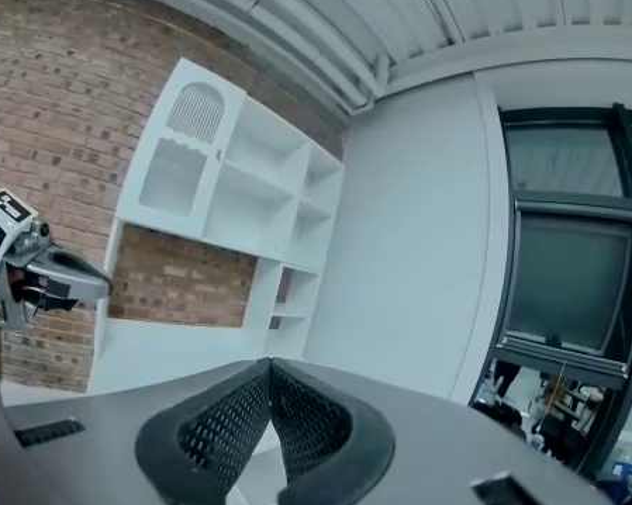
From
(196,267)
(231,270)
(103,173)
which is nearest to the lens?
(103,173)

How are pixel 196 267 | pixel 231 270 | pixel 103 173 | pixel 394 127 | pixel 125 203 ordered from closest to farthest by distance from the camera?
pixel 125 203 → pixel 103 173 → pixel 196 267 → pixel 231 270 → pixel 394 127

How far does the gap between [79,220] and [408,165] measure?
177.8 cm

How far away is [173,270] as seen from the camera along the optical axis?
2.906 feet

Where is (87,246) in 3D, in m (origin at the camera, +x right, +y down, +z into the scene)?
(-0.950, -0.032, 0.589)

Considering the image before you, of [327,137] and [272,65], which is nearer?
[272,65]

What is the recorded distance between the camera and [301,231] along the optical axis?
128.7cm

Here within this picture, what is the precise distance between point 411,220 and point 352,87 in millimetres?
974

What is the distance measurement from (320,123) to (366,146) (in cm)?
39.2

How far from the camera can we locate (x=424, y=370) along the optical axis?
3.204 ft

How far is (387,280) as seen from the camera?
1.230 metres

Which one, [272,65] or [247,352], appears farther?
[272,65]

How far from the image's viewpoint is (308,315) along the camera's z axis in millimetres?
1161

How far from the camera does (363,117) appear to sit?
1613 mm

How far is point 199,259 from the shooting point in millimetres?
975

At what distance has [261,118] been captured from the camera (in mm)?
886

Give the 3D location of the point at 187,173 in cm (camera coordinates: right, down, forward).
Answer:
(-49.8, -32.2, 72.2)

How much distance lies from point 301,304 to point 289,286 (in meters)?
0.154

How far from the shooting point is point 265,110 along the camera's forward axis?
2.753 feet

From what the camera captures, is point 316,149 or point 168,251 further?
point 316,149

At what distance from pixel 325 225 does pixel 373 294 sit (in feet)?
1.630

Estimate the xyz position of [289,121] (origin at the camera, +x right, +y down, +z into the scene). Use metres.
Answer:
(-0.152, -0.875, 1.290)

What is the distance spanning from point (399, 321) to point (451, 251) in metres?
0.459
